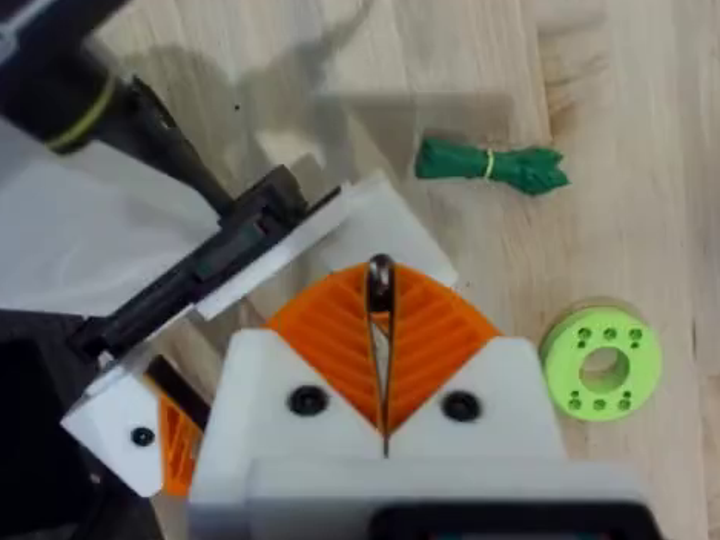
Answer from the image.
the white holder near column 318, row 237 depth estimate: 8.2 in
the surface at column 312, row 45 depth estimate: 14.5 in
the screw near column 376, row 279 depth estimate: 7.3 in
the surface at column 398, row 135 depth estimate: 15.2 in
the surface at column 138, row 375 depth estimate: 9.4 in
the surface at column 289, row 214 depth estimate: 8.2 in
